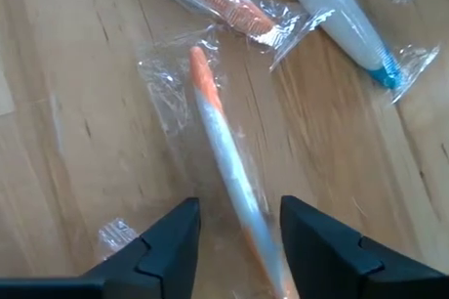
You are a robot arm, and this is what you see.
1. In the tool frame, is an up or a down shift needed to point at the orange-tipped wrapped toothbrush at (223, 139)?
Up
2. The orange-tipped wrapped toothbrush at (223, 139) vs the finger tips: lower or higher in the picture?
Higher
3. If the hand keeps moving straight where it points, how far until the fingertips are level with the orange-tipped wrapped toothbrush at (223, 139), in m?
0.008 meters
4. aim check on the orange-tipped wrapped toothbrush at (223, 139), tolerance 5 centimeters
Yes
